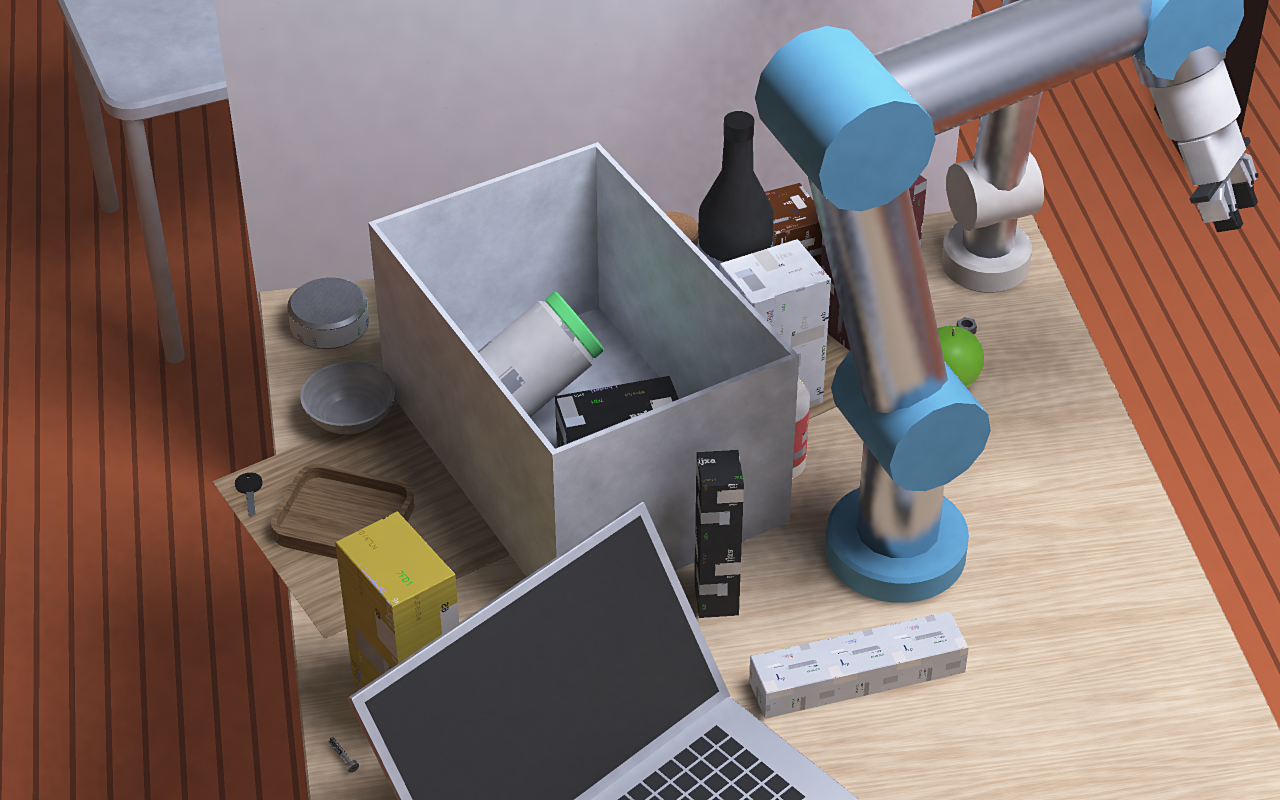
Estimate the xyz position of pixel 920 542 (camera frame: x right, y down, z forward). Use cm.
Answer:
(26.6, 13.5, 227.9)

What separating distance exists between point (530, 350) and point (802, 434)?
282 mm

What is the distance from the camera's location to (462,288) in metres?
2.483

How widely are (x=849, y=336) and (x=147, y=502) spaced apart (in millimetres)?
1452

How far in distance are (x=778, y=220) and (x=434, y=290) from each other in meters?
0.367

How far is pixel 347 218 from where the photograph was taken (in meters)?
2.946

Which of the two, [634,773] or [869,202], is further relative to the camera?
[634,773]

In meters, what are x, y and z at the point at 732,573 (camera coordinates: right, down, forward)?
(0.086, 0.162, 2.240)

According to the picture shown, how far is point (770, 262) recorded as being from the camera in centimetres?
239.9

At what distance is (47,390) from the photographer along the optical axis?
11.262ft

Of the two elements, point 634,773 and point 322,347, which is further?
point 322,347

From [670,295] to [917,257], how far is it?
0.438 metres

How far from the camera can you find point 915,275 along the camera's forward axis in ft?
6.696

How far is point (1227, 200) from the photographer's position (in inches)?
86.69

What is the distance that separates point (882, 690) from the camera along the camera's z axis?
7.253 feet

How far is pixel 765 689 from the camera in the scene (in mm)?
2168
